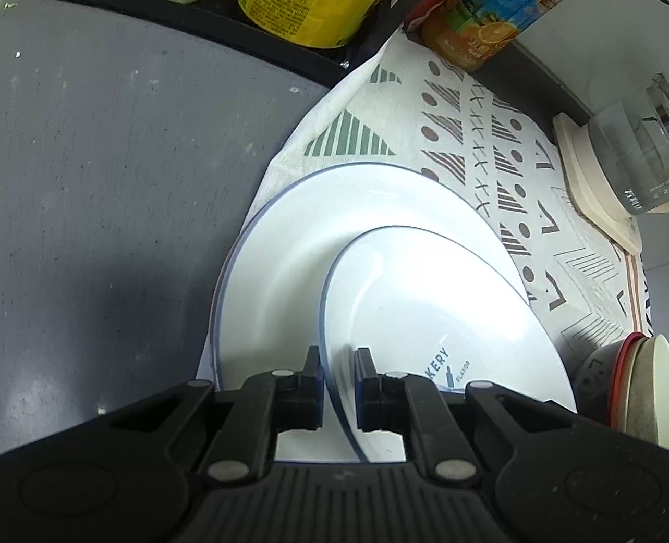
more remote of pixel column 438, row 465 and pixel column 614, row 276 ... pixel column 614, row 276
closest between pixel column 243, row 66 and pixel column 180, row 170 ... pixel column 180, row 170
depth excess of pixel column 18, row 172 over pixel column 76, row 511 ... 11.4 centimeters
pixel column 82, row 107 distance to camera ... 18.3 centimeters
